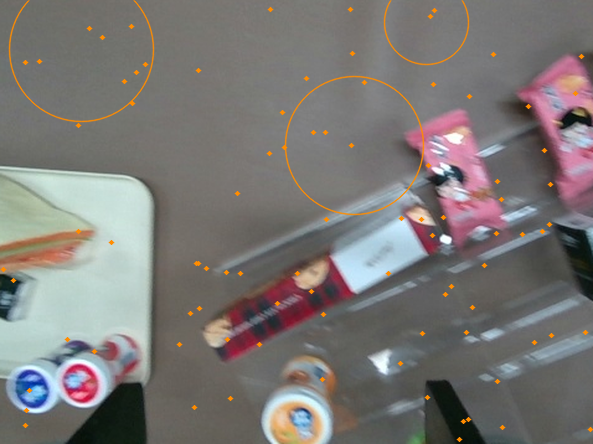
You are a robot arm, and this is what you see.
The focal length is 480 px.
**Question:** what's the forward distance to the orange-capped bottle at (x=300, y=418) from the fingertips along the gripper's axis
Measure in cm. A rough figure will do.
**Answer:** 21 centimetres

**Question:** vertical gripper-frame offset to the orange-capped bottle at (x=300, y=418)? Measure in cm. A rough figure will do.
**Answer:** down 13 centimetres

